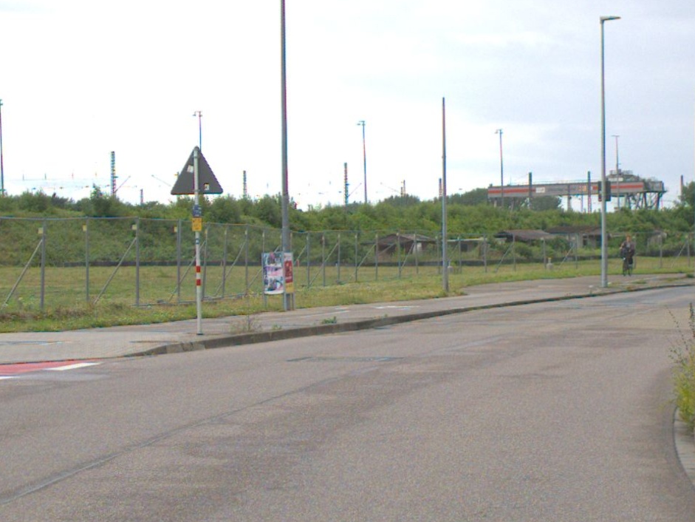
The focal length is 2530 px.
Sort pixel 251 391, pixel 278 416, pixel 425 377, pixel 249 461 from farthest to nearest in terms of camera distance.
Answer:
pixel 425 377
pixel 251 391
pixel 278 416
pixel 249 461

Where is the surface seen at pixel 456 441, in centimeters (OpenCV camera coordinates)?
(77, 126, 1772)

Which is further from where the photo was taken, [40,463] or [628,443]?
[628,443]

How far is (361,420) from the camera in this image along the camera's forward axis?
19.6 meters

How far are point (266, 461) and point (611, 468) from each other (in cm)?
222

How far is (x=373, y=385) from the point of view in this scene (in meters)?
23.9

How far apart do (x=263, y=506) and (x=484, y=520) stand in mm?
1322

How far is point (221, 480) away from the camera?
15005 mm

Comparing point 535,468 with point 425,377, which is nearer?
point 535,468

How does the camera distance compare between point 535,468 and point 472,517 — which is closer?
point 472,517

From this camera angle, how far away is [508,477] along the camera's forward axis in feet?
49.8

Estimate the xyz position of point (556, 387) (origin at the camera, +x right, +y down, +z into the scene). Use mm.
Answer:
(1952, 1167, 23594)

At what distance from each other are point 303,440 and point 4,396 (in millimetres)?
5118

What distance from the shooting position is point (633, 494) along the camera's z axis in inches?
559

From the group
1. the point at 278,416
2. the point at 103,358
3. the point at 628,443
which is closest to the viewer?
the point at 628,443

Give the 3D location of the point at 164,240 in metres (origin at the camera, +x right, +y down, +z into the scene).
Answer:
(-3.86, -0.42, 53.39)

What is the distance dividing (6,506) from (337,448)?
4.15 m

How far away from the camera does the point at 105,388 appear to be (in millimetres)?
23305

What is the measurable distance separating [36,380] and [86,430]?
219 inches

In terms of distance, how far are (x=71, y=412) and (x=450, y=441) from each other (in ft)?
13.7

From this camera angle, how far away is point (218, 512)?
1323 cm

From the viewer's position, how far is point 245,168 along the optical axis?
38623 mm

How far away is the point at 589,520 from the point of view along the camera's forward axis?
13.0 m
